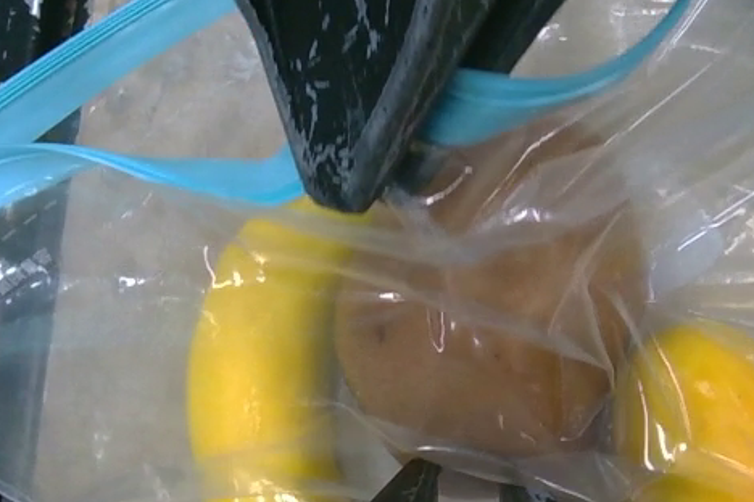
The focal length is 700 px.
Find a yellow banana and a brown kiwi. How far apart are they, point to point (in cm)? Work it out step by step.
Yellow banana: pixel (260, 366), depth ≈ 16.1 cm
Brown kiwi: pixel (459, 366), depth ≈ 15.1 cm
Gap across the image ≈ 4.6 cm
Depth gap = 16.1 - 15.1 = 1.0 cm
Straight-line distance = √(gap across the image² + depth gap²) = √(4.6² + 1.0²) = 4.7 cm
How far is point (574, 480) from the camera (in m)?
0.151
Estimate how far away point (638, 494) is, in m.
0.148
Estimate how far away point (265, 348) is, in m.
0.162
